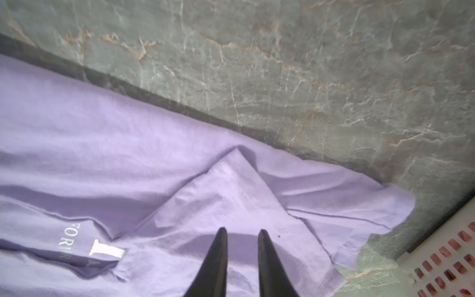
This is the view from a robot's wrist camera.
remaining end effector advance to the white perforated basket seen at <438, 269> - 3 cm
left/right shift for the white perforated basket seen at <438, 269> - 18 cm to the right
